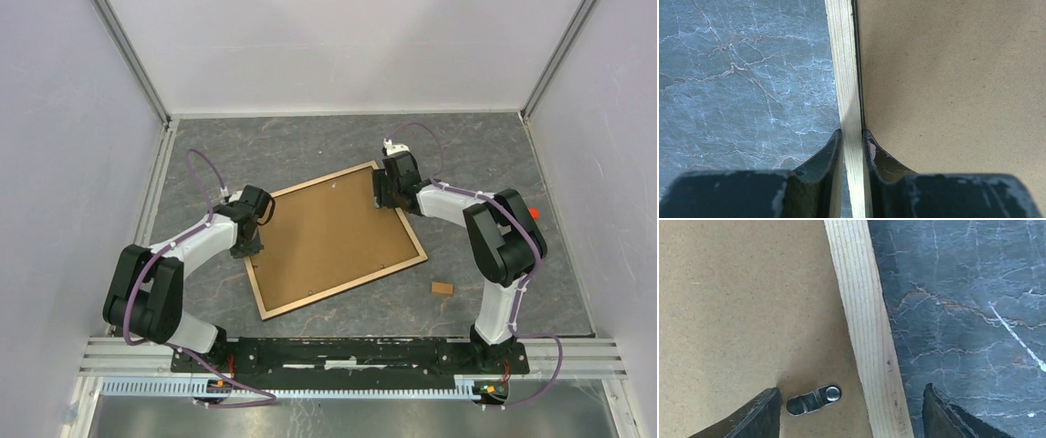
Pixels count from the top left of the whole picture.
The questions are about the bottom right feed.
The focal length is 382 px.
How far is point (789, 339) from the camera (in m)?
0.160
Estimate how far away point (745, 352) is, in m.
0.161
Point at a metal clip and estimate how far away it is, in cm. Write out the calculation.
Pixel: (814, 400)
Edge pixels: (786, 410), (841, 391)
Span in pixels = sqrt((841 - 786)**2 + (410 - 391)**2) = 58 px
Real span ~ 2.5 cm
Depth = focal length * real span / span in pixels = 382 * 2.5 / 58 = 16.5 cm
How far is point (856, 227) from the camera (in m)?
0.146
